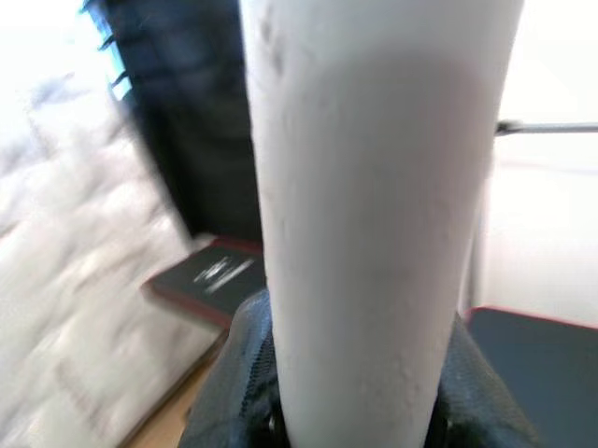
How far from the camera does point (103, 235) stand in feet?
3.38

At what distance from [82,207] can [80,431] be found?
0.55 m

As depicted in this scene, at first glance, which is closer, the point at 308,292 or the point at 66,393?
the point at 308,292

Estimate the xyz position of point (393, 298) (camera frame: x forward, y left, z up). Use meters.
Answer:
(0.055, -0.014, -0.011)

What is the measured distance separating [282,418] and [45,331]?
3.436ft

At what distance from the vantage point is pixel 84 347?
960 mm

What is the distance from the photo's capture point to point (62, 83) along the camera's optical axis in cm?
97.4

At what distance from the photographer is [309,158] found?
0.05 meters

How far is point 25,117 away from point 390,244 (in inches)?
43.34

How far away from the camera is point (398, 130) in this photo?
4.9 centimetres

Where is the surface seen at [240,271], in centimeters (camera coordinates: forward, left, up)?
(94.0, 14.5, -12.6)

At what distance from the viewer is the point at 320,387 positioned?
62mm

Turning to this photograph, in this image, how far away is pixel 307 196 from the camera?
5.4 centimetres

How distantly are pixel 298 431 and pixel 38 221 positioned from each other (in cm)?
104.4

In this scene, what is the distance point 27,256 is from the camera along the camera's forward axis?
34.69 inches

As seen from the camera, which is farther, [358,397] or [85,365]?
[85,365]

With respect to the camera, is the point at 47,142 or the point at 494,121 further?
the point at 47,142

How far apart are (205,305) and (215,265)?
0.16m

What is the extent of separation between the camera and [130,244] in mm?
1093

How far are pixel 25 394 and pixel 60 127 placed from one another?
2.083 feet

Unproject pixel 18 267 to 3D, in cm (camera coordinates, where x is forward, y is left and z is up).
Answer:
(86.4, 64.0, -10.7)
